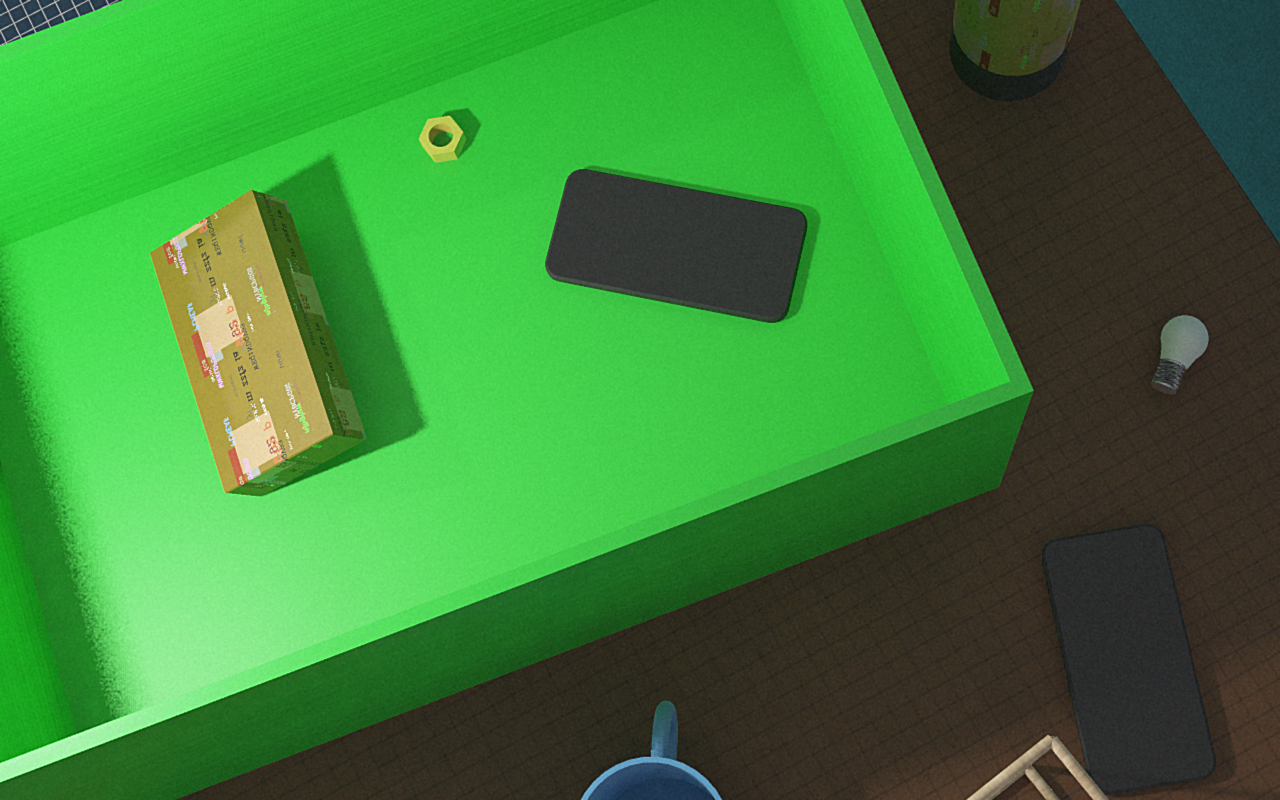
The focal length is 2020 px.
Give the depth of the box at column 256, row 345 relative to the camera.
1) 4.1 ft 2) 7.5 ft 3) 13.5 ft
1

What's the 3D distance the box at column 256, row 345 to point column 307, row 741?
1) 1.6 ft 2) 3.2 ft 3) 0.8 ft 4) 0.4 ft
3

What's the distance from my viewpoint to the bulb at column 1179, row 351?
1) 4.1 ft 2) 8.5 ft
1

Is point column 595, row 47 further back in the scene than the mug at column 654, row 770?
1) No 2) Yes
2

